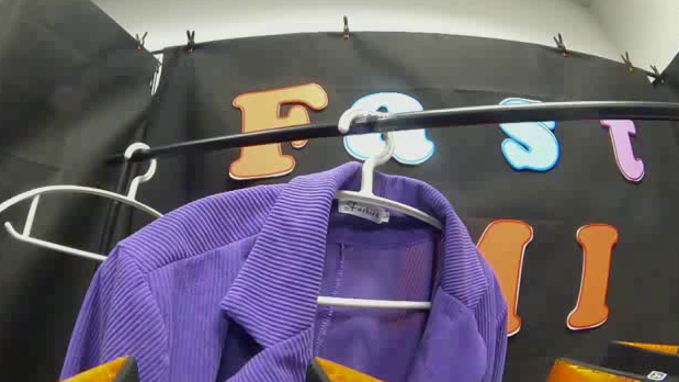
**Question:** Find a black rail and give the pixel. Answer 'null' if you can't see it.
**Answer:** (x=516, y=115)

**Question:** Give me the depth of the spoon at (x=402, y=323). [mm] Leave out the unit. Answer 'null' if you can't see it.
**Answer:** null

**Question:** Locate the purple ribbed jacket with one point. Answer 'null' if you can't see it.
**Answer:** (x=230, y=311)

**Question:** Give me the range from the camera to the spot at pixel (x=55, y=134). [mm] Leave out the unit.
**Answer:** 618

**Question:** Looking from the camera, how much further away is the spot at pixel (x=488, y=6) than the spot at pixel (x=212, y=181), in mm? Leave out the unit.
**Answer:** 898

